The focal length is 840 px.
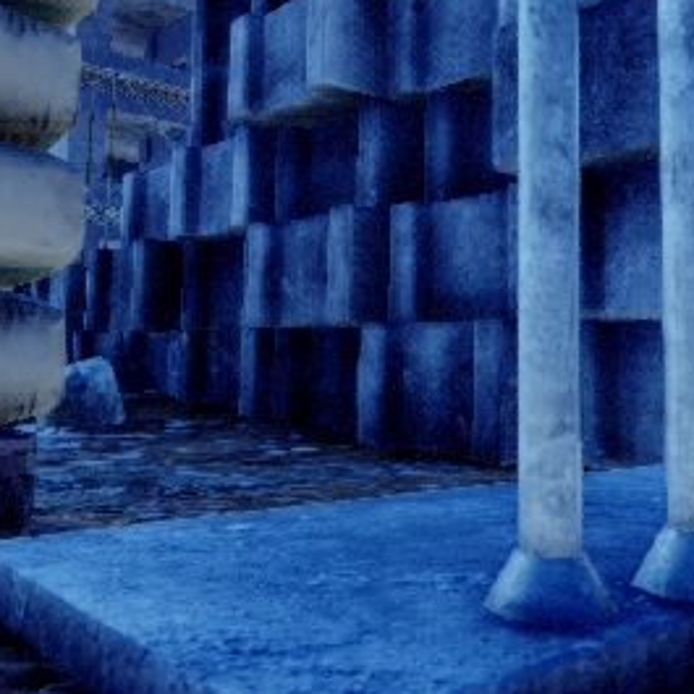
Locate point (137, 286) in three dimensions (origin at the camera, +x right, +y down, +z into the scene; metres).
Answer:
(-0.88, -0.27, 3.58)

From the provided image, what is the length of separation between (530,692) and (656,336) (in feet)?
5.51

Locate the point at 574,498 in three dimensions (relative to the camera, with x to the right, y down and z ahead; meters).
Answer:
(0.19, 0.12, 0.70)

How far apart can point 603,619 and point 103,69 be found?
24.8 m

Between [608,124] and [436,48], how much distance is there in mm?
890

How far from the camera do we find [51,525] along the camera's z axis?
131 centimetres

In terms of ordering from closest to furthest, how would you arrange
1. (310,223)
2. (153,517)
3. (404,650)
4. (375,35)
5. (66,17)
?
(404,650)
(66,17)
(153,517)
(375,35)
(310,223)

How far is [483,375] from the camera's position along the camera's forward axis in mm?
2245

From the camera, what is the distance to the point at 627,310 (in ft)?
6.60

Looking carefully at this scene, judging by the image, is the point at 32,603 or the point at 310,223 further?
the point at 310,223

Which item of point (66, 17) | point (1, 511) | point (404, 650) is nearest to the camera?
point (404, 650)

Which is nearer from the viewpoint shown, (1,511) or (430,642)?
(430,642)

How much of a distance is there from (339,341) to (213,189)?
0.93 meters

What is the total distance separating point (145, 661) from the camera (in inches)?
24.0

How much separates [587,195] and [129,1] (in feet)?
95.1

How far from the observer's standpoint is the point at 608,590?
78cm

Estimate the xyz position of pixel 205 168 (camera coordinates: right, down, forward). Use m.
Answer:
(-0.58, -0.75, 3.44)

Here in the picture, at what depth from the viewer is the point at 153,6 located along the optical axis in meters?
27.9

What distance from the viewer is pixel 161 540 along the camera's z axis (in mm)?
959

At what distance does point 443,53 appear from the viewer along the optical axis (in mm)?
2589

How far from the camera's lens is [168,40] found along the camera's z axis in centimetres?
2933

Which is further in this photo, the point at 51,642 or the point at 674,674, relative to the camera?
the point at 51,642

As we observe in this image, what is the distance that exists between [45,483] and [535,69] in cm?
135
